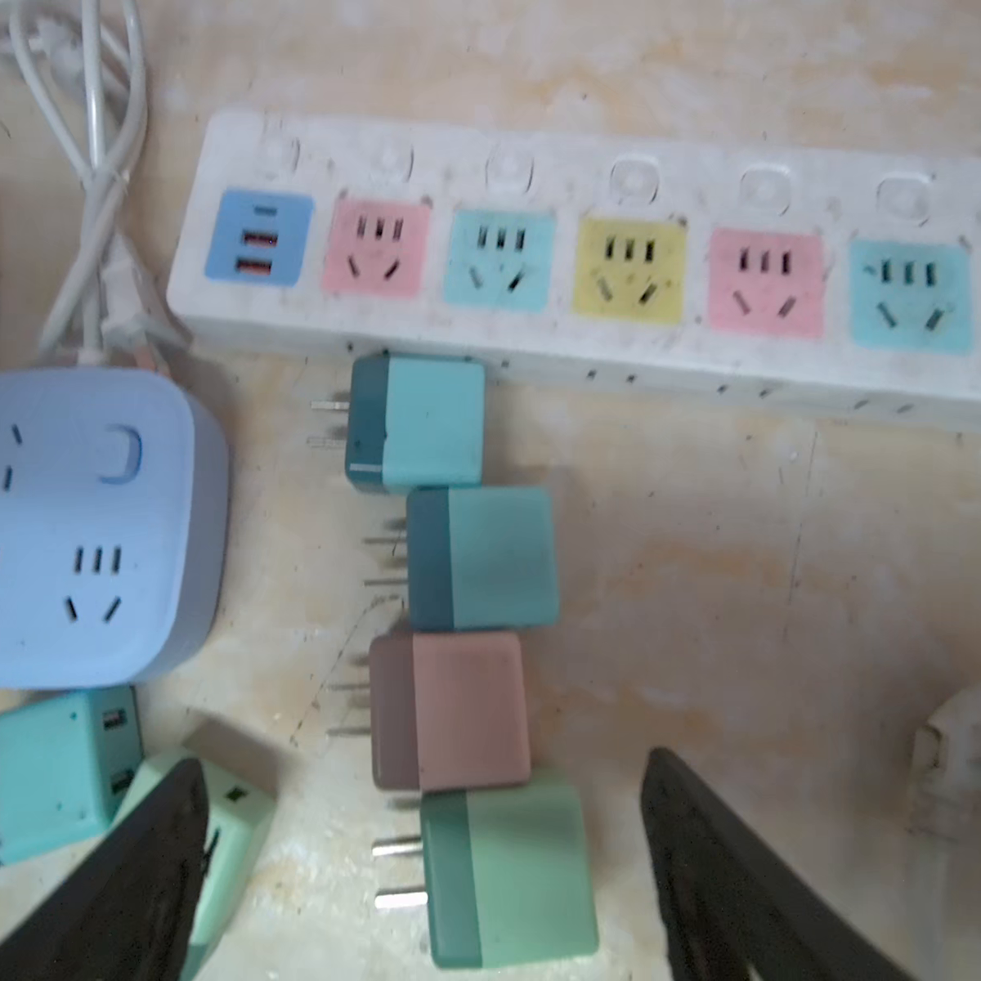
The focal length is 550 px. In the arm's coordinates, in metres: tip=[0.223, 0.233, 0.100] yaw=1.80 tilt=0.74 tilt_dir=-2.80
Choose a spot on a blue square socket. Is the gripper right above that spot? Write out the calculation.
Blue square socket: at (259, 226)
Spot straight below the gripper: (436, 729)
Offset right in the image ~ -0.059 m
Offset up in the image ~ 0.155 m
Image right, in the arm's axes = (cos(yaw), sin(yaw)) = (cos(1.80), sin(1.80)) = (-0.227, 0.974)
Image up, in the arm's axes = (-sin(yaw), cos(yaw)) = (-0.974, -0.227)
Move = offset right * image right + offset up * image up = -0.059 * (-0.227, 0.974) + 0.155 * (-0.974, -0.227) = (-0.138, -0.093) m
New position = tip + move = (0.223, 0.233) + (-0.138, -0.093) = (0.085, 0.140) m
Distance to move = sqrt((-0.138)**2 + (-0.093)**2) = 0.166 m
Lined up (within 0.02 m)? 0.166 >= 0.02, so no
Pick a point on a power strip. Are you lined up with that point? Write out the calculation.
Power strip: at (886, 288)
Spot straight below the gripper: (436, 729)
Offset right in the image ~ 0.140 m
Offset up in the image ~ 0.121 m
Image right, in the arm's axes = (cos(yaw), sin(yaw)) = (cos(1.80), sin(1.80)) = (-0.227, 0.974)
Image up, in the arm's axes = (-sin(yaw), cos(yaw)) = (-0.974, -0.227)
Move = offset right * image right + offset up * image up = 0.140 * (-0.227, 0.974) + 0.121 * (-0.974, -0.227) = (-0.150, 0.109) m
New position = tip + move = (0.223, 0.233) + (-0.150, 0.109) = (0.073, 0.342) m
Distance to move = sqrt((-0.150)**2 + 0.109**2) = 0.185 m
Lined up (within 0.02 m)? 0.185 >= 0.02, so no
